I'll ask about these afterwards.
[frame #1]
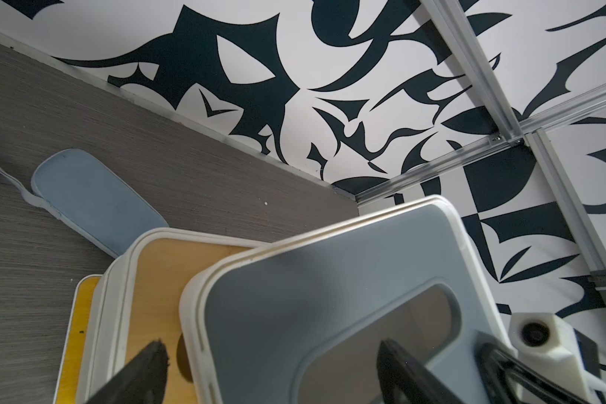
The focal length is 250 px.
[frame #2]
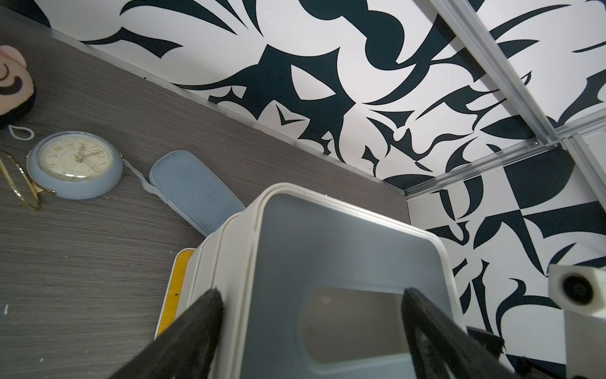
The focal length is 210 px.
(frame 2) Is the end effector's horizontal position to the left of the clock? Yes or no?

no

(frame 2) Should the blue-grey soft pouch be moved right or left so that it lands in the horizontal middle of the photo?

right

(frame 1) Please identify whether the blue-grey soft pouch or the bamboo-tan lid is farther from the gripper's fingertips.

the blue-grey soft pouch

